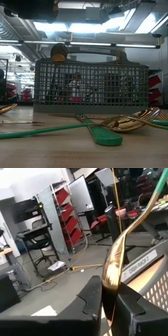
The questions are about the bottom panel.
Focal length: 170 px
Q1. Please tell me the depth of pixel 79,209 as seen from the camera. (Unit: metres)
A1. 4.84

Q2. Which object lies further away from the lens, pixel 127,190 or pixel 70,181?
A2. pixel 70,181

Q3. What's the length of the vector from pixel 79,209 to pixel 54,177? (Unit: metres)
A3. 1.06

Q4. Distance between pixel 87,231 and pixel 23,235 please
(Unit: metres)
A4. 2.46

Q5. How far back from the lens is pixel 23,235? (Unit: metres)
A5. 3.18

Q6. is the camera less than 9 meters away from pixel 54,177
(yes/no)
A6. Yes.

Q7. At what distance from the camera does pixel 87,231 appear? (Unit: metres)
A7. 5.27

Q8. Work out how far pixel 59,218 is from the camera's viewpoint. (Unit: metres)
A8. 4.43

